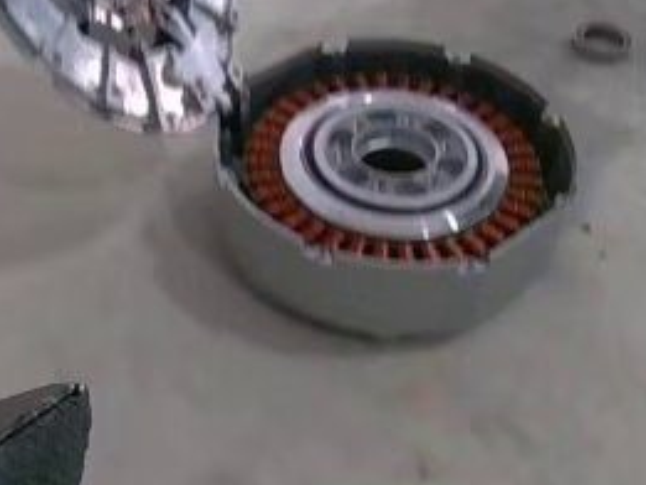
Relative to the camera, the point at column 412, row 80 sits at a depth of 27.8 cm.
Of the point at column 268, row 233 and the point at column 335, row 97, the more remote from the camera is the point at column 335, row 97.
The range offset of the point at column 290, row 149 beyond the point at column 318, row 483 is 4.8 cm.
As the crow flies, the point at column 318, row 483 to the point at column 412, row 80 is 12.5 cm.
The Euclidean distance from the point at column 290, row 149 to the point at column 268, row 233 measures 3.6 cm.
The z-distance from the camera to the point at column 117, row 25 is 23.2 cm.
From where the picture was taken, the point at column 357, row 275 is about 21.8 cm away.
